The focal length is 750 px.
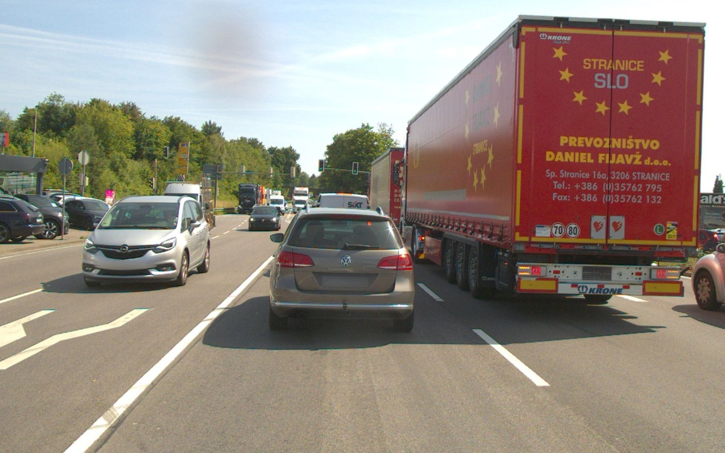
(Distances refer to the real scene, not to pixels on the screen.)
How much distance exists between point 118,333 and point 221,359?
209cm

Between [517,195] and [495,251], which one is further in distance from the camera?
[495,251]

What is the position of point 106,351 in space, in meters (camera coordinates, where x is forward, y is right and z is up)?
(7.77, -2.63, -1.22)

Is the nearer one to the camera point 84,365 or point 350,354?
point 84,365

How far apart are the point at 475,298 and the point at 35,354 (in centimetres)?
730

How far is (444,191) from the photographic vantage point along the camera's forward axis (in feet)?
53.7

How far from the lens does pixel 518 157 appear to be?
10067 mm

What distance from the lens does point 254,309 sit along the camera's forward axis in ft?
35.8

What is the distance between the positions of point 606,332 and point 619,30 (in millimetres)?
3830

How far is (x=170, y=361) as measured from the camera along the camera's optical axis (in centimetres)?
724

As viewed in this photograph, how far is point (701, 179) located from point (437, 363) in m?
5.14

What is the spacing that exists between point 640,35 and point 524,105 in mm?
1828

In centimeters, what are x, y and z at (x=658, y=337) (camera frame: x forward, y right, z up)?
(925, 363, -130)

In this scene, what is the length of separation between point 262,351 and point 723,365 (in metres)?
4.64

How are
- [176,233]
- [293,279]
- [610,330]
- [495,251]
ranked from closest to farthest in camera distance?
1. [293,279]
2. [610,330]
3. [495,251]
4. [176,233]

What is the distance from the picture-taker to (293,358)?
750cm

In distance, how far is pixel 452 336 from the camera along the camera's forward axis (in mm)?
8953

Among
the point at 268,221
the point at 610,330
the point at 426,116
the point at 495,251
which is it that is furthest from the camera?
the point at 268,221

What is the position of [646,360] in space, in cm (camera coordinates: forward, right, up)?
(773, 290, -130)

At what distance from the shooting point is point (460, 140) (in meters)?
14.5

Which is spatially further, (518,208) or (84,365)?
(518,208)

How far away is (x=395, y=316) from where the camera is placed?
28.1 ft

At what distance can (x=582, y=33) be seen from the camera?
1008cm
